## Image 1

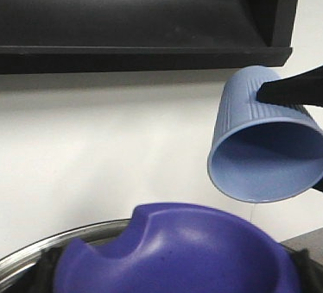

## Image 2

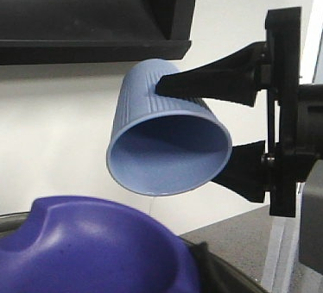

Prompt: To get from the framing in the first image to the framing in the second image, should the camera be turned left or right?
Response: right

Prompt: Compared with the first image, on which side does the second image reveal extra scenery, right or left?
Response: right

